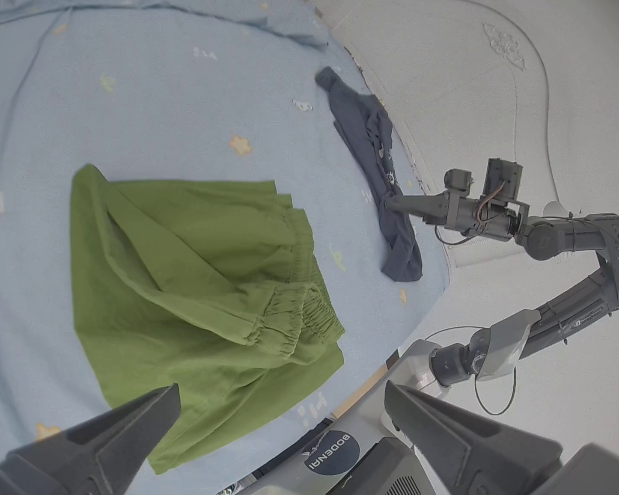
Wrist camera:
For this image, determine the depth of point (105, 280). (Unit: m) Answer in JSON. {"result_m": 0.143}
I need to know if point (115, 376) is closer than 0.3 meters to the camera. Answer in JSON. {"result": true}
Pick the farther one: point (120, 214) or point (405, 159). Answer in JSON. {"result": "point (405, 159)"}
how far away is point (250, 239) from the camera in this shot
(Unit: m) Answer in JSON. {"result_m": 0.240}
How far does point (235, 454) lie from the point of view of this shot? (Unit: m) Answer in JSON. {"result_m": 0.174}
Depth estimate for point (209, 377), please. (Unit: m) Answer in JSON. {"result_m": 0.162}
